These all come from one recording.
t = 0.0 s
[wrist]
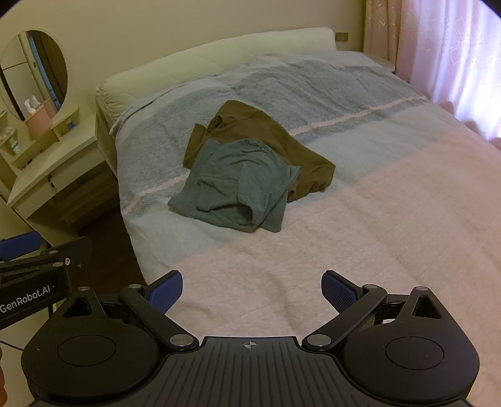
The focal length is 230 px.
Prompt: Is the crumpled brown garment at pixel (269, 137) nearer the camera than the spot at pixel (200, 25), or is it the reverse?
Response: the crumpled brown garment at pixel (269, 137)

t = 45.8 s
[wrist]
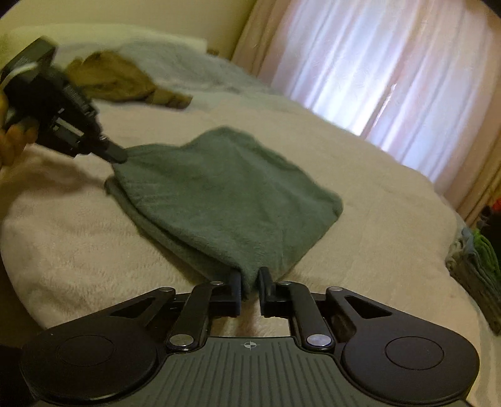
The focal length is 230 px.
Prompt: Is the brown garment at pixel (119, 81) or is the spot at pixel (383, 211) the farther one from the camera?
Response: the brown garment at pixel (119, 81)

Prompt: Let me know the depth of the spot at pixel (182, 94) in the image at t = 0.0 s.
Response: 784 millimetres

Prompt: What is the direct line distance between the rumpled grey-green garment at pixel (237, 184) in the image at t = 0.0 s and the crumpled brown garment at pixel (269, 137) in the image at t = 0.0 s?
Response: 238 millimetres

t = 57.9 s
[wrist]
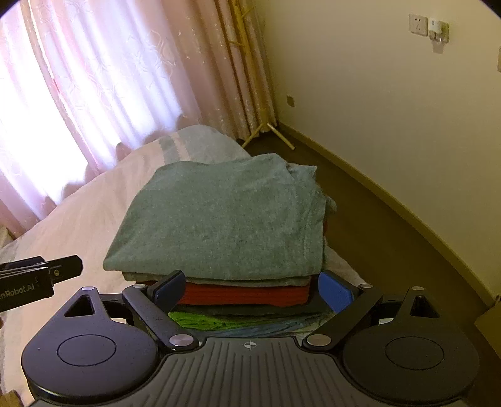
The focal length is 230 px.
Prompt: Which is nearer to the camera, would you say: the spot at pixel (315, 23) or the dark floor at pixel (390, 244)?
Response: the spot at pixel (315, 23)

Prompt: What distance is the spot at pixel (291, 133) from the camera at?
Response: 2091 millimetres

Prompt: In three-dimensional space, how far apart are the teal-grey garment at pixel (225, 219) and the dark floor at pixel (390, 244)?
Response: 1370 millimetres

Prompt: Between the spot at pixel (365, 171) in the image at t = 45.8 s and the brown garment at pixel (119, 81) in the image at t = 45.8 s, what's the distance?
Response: 719 millimetres

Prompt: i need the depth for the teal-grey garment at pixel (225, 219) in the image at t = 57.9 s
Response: 309 millimetres

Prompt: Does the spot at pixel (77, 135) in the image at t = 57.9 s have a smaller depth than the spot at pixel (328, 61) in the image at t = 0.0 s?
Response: no

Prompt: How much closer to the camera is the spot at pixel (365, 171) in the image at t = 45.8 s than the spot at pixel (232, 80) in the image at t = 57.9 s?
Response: 1154 millimetres

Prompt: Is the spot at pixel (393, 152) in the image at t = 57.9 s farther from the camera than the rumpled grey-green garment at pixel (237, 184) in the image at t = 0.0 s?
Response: yes

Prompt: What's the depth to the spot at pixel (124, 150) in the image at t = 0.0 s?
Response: 749 millimetres

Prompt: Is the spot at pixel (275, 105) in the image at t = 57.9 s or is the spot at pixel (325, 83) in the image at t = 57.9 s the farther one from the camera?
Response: the spot at pixel (275, 105) in the image at t = 57.9 s

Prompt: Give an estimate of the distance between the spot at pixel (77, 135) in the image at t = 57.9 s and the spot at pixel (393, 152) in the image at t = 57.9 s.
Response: 2056 millimetres

